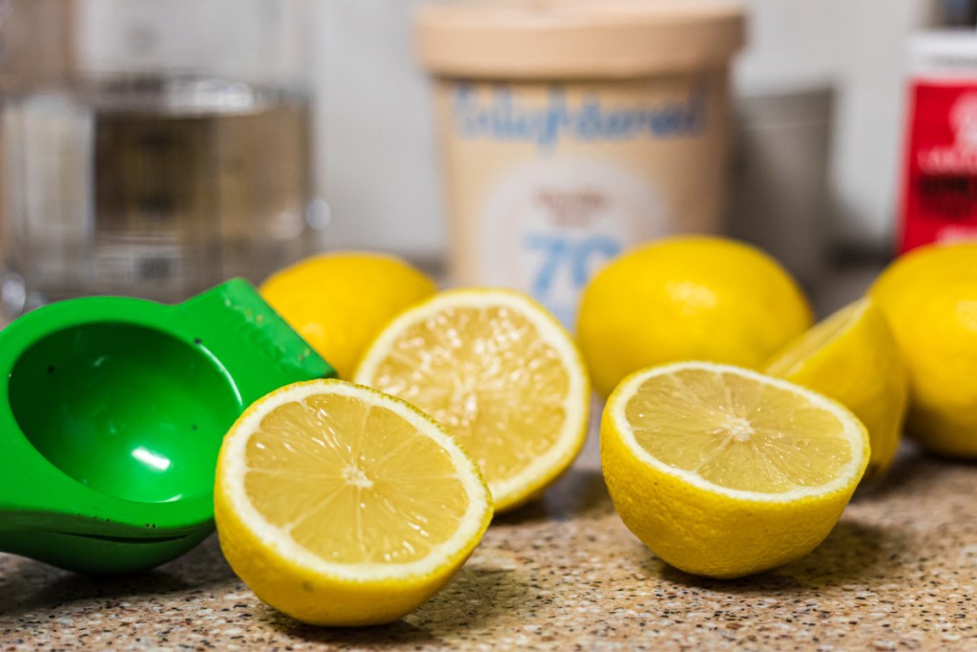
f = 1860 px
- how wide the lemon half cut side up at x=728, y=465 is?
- Something like 6 cm.
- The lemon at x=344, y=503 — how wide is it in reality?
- 6 cm wide.
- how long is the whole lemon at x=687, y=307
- Around 7 cm, longest side.
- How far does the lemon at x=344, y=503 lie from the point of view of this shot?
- 41 cm, roughly.
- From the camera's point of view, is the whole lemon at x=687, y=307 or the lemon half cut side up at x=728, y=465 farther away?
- I'd go with the whole lemon.
